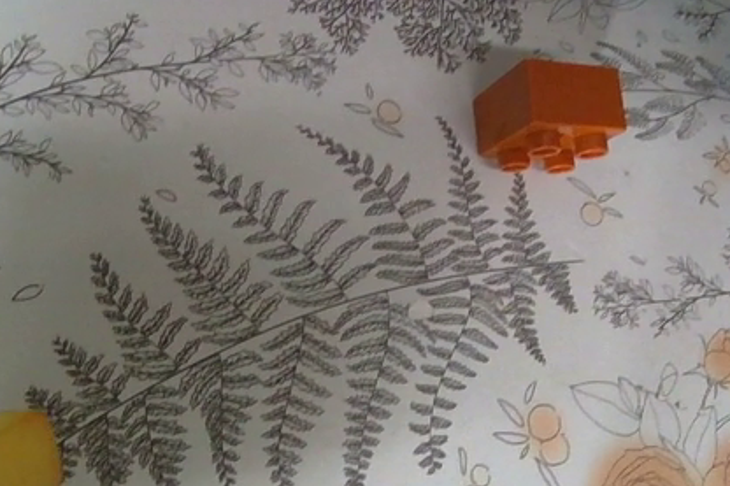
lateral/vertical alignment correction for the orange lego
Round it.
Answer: right by 4 centimeters, up by 1 centimeter
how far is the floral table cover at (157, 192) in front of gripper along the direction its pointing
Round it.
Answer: 9 centimeters
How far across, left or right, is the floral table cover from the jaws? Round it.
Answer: left by 6 centimeters
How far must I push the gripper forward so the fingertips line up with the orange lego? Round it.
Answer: 11 centimeters
